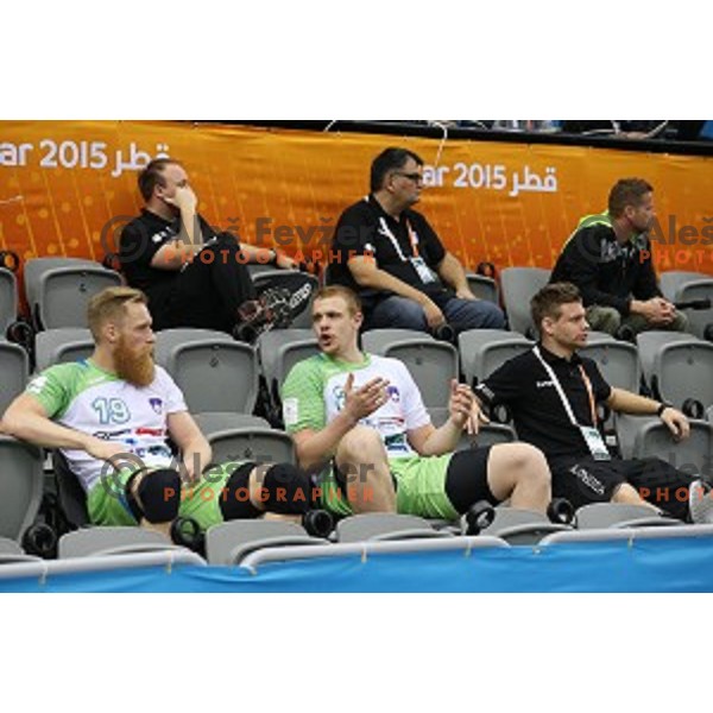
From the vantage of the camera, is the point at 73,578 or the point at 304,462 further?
the point at 304,462

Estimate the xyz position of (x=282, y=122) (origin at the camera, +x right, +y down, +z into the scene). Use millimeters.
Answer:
(-405, -1274, 22703)

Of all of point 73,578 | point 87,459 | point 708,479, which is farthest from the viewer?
point 708,479

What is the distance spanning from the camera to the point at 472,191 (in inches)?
938

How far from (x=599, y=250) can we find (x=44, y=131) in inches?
123

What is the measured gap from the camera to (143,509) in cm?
1573

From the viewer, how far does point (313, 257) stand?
22.8 m

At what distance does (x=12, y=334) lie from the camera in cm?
1952

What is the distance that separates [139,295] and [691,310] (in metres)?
7.44

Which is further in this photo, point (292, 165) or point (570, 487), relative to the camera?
point (292, 165)

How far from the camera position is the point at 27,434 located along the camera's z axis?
1612cm

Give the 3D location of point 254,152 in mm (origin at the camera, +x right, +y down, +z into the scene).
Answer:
(-549, -1102, 22500)

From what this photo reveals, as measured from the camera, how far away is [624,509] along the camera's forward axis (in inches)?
666

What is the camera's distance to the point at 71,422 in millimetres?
16547

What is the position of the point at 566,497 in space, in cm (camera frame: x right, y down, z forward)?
(91, 61, 1800)

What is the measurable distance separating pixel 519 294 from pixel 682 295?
4.50ft

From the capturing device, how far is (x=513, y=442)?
711 inches

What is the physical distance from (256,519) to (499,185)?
8834 millimetres

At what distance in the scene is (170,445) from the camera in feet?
56.7

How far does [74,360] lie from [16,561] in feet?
14.7

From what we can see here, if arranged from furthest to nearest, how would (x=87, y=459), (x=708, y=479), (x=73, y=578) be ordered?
(x=708, y=479)
(x=87, y=459)
(x=73, y=578)

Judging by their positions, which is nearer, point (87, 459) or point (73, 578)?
point (73, 578)

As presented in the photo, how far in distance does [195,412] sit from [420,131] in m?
5.04
